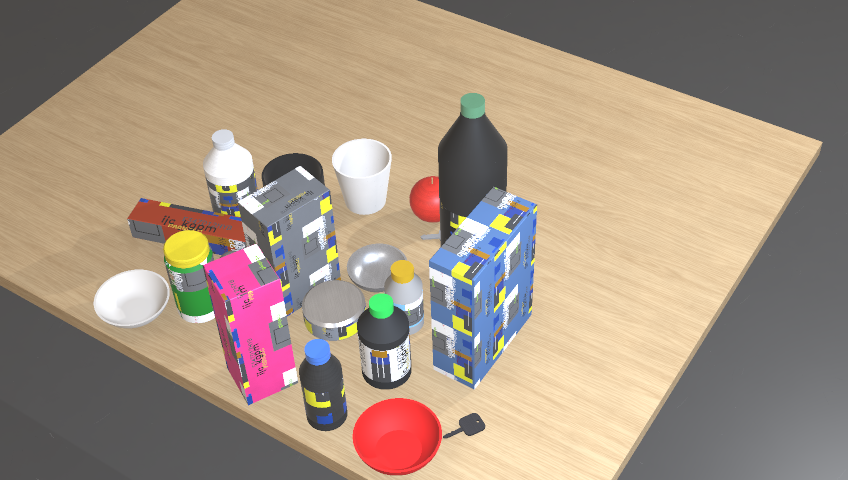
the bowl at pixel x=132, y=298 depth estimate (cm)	164
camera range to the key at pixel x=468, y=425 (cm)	148
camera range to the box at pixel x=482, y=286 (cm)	140
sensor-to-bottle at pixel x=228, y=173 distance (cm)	166
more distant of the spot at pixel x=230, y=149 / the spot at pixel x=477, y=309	spot at pixel x=230, y=149
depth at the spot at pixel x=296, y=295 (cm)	160
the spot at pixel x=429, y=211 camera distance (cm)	169
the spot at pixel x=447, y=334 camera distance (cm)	147
